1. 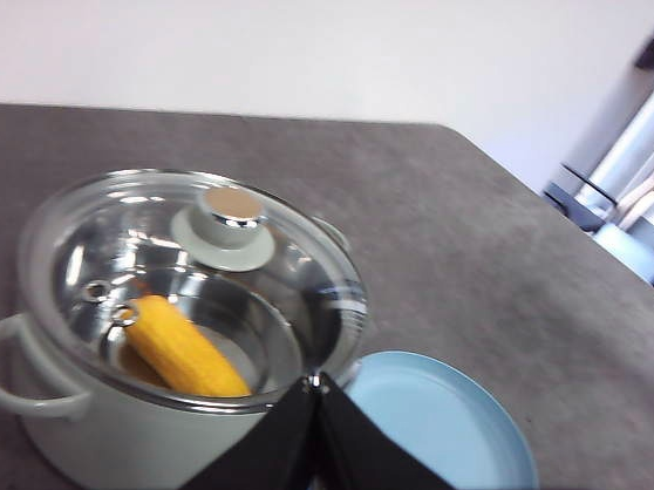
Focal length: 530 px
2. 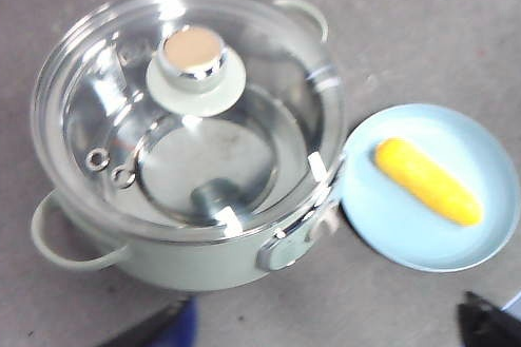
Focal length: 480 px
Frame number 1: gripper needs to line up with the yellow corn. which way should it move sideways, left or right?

left

